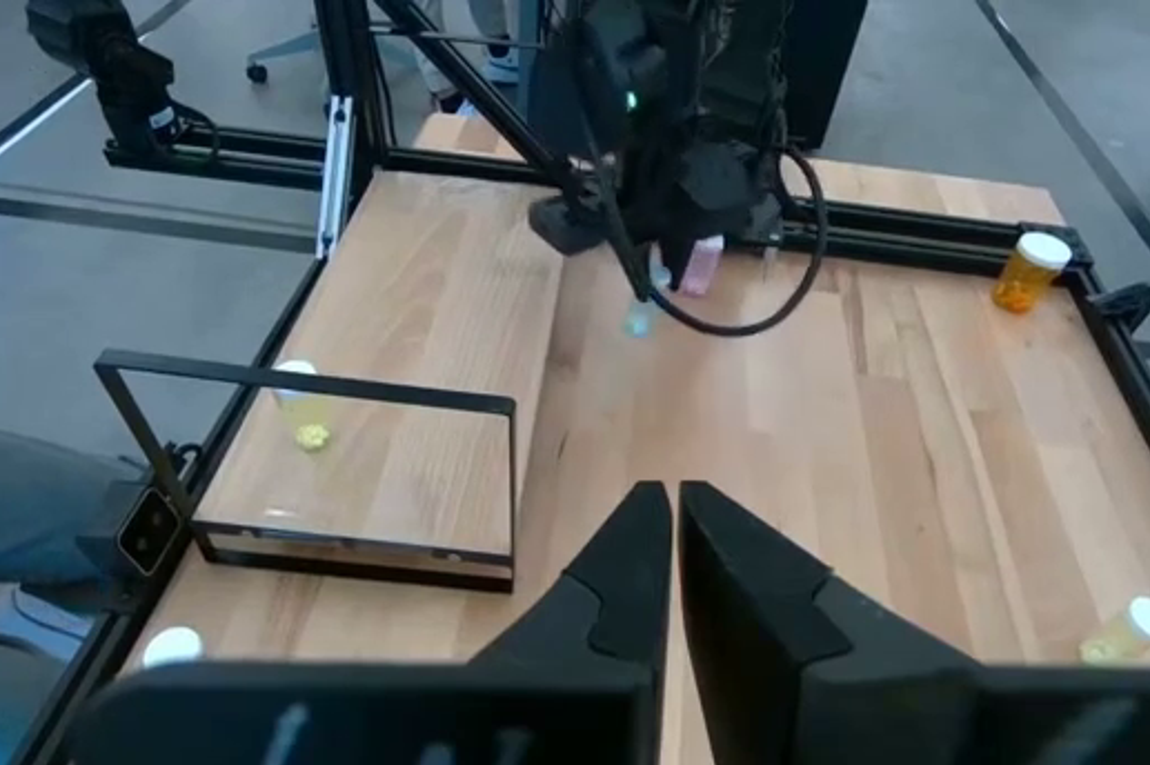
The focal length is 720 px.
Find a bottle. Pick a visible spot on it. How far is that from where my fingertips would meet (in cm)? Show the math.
Where the fingertips would meet: at (670, 519), depth ≈ 10.9 cm
Bottle: at (1039, 256), depth ≈ 66.0 cm
Ahead = object depth - fingertip depth = 66.0 - 10.9 = 55.1 cm
Right of the fingertips ≈ 39.9 cm
Down from the fingertips ≈ -15.0 cm
Total distance = √(ahead² + right² + down²) = √(55.1² + 39.9² + (-15.0)²) = 69.7 cm
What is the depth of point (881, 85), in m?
3.20
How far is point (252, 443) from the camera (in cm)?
47.7
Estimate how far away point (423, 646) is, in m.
0.44
